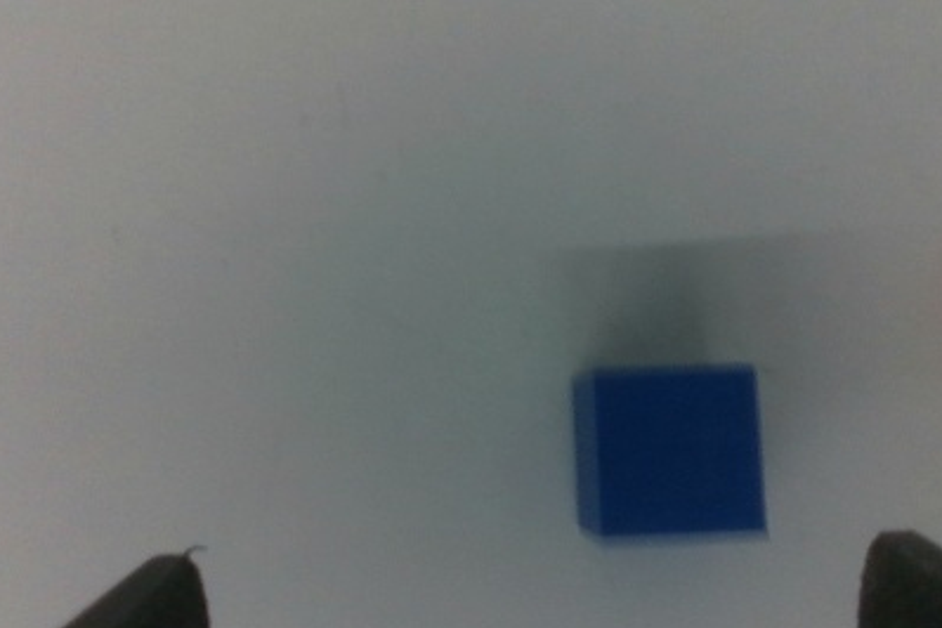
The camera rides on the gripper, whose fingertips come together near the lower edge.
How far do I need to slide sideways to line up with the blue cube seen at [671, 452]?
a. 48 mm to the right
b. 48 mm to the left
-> a. 48 mm to the right
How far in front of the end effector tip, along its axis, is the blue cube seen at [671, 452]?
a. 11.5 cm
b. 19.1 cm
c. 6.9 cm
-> b. 19.1 cm
